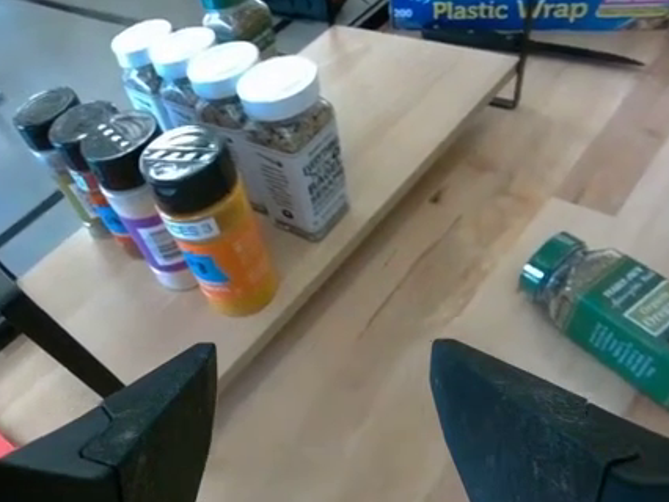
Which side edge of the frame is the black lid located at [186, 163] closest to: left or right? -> Left
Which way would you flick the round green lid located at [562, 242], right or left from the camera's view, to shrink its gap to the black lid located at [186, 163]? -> Left
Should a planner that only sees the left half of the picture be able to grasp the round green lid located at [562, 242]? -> No
